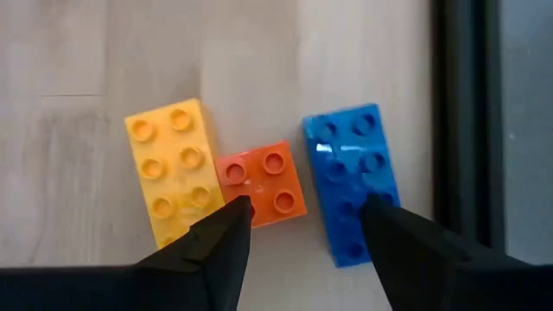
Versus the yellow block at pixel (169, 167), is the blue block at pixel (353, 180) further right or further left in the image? right
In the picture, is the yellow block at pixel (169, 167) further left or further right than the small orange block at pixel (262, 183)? left
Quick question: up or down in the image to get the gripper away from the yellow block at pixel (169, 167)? down
